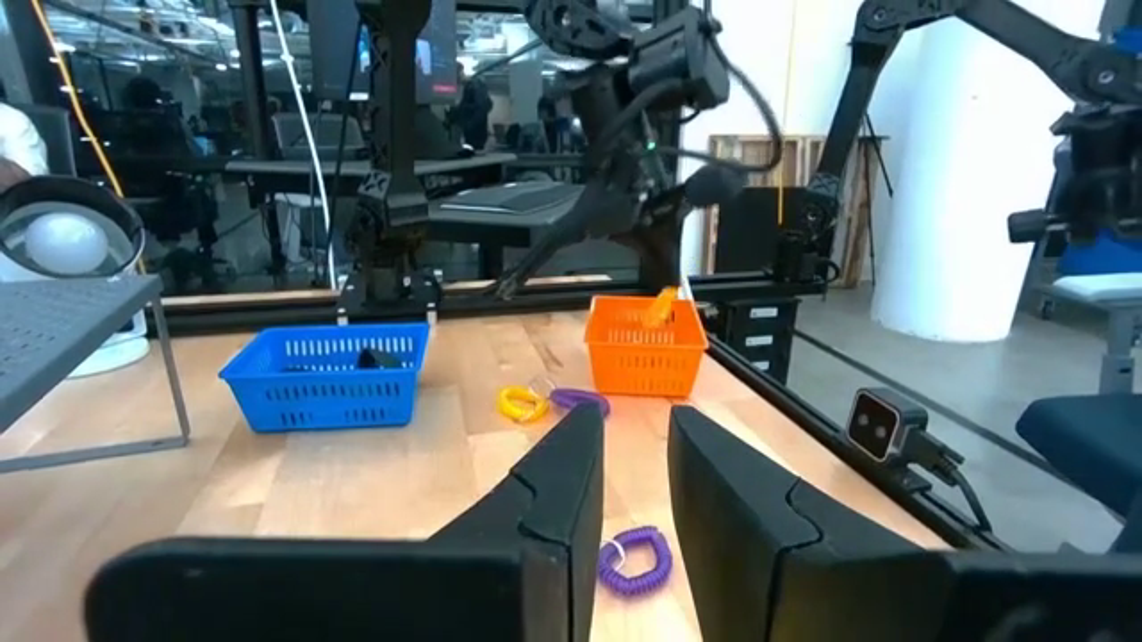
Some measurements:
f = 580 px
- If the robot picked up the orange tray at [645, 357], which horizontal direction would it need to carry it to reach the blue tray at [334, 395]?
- Left.
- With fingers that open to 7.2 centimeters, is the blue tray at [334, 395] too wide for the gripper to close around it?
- Yep.
